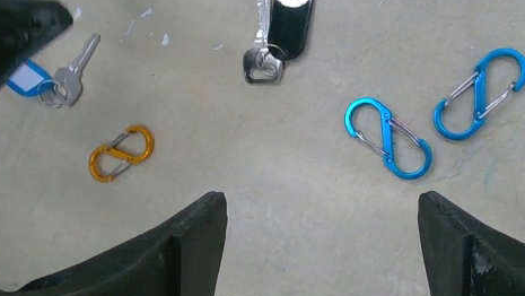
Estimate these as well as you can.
Sideways direction for the orange S-clip to reach alignment with the gripper, in image terms: right.
Which way the blue clip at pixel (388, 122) moves to reach the orange S-clip, left or right in the image: left.
